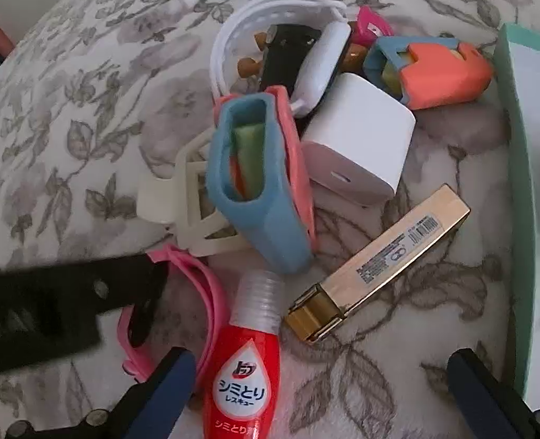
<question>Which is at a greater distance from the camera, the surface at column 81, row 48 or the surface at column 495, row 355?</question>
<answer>the surface at column 81, row 48</answer>
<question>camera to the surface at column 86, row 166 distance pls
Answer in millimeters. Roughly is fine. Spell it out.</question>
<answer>one hundred ninety-nine millimetres</answer>
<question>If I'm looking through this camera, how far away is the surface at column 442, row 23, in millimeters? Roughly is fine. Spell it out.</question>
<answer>one hundred seventy-one millimetres</answer>
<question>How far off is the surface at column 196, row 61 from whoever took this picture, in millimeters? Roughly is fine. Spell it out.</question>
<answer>two hundred nine millimetres</answer>
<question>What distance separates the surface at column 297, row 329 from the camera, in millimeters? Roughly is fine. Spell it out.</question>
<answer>one hundred eight millimetres</answer>
